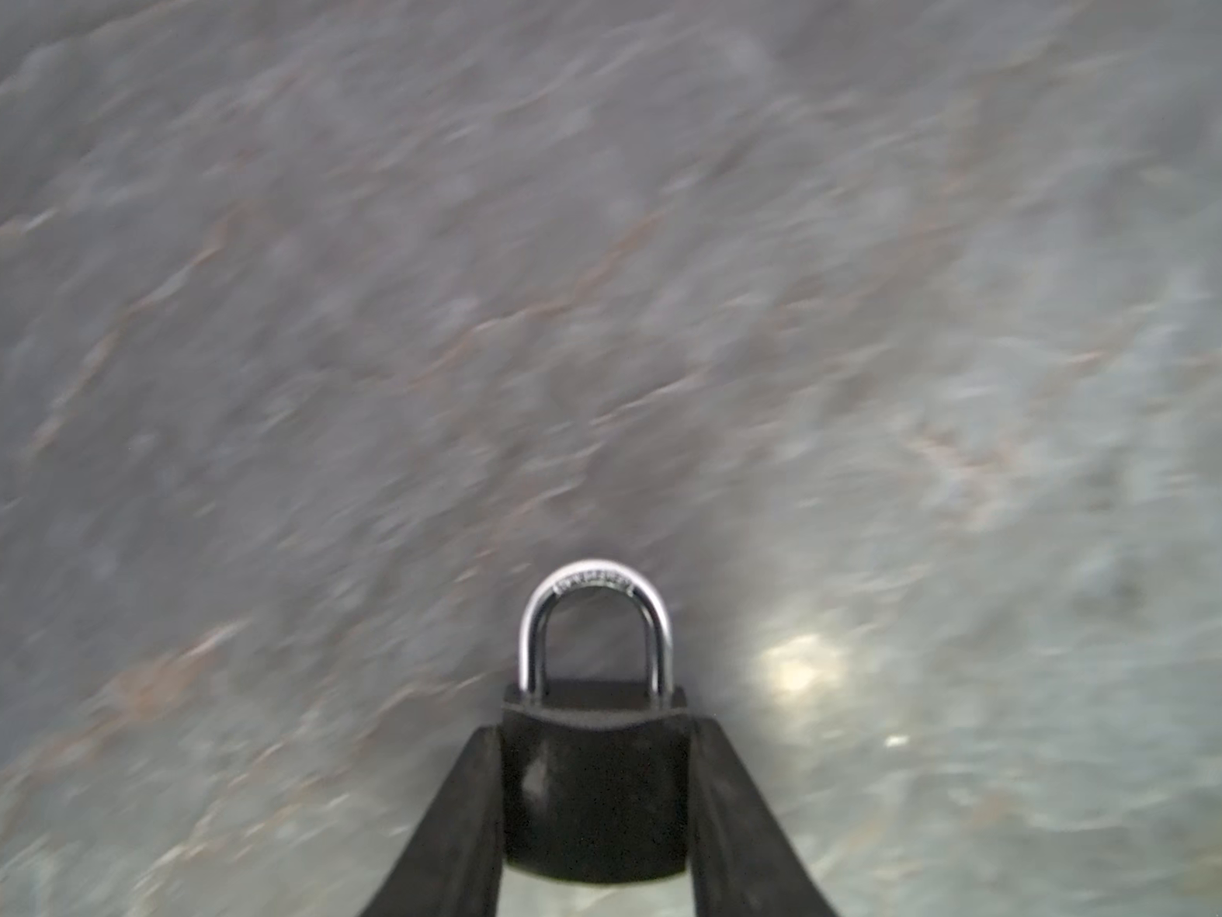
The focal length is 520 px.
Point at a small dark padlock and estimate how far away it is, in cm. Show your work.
Location: (593, 735)
Edge pixels: (502, 717), (692, 725)
Span in pixels = sqrt((692 - 502)**2 + (725 - 717)**2) = 190 px
Real span ~ 3.1 cm
Distance from the camera = focal length * real span / span in pixels = 520 * 3.1 / 190 = 8.5 cm
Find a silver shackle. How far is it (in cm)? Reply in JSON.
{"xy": [588, 574], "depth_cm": 9.4}
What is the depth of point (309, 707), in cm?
10.2
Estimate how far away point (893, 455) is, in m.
0.090
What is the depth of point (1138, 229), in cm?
8.4
